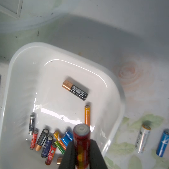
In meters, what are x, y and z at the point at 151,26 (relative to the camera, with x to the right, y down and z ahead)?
(0.103, -0.083, 0.169)

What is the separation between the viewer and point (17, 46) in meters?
0.205

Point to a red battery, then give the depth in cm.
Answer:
[81, 133], 8.1 cm

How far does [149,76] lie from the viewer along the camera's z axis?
0.183m

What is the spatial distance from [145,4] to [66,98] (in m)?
0.192

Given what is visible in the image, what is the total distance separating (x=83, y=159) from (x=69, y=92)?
13.3cm

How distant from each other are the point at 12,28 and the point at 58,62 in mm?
114

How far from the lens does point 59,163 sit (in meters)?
0.074

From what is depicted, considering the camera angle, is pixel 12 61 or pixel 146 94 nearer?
pixel 12 61

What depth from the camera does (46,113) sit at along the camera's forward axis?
221 millimetres

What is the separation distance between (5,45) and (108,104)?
0.233 m

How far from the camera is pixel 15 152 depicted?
0.706ft

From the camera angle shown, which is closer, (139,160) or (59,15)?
(59,15)

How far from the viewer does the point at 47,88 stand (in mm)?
210

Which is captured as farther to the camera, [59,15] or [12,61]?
[59,15]

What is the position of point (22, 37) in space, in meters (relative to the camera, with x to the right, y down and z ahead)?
(-0.121, -0.086, 0.200)

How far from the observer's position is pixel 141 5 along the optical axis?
0.165 m

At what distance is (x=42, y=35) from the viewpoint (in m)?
0.194
